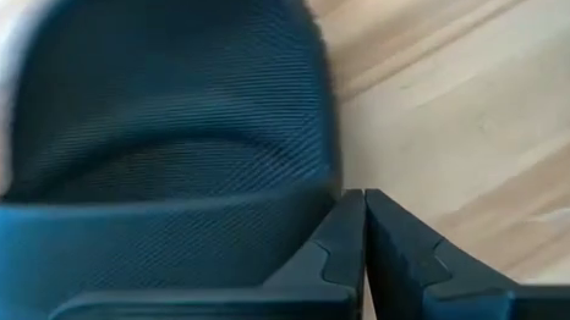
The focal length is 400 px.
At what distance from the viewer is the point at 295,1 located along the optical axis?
11.6 centimetres

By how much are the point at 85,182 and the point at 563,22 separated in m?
0.163

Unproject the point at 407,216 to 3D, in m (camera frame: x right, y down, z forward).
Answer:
(0.027, 0.012, 0.085)

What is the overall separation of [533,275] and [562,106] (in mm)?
62

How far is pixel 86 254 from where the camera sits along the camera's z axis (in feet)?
0.489

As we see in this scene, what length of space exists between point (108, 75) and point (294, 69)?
0.060 m

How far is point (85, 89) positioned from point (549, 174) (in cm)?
15.5

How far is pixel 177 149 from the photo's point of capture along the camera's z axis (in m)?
0.134

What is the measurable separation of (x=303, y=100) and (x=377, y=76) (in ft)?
0.083

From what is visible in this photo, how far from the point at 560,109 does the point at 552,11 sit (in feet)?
0.100

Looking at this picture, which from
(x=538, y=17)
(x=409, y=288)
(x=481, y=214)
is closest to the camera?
(x=409, y=288)

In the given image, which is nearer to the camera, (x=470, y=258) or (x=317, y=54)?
(x=470, y=258)

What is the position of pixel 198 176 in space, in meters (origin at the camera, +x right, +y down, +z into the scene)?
(-0.028, 0.005, 0.136)

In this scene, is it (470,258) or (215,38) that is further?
(215,38)

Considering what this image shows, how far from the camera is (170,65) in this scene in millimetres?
126

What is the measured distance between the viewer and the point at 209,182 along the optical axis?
0.135 metres

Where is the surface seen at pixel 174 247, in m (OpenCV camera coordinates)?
(-0.037, 0.030, 0.142)

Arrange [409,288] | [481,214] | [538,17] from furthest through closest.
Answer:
1. [481,214]
2. [538,17]
3. [409,288]

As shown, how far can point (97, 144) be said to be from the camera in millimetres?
138

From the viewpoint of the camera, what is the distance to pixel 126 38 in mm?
126

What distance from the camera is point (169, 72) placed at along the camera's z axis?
12.7cm

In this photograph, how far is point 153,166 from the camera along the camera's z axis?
5.43 inches

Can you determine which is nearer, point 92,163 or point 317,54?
point 317,54
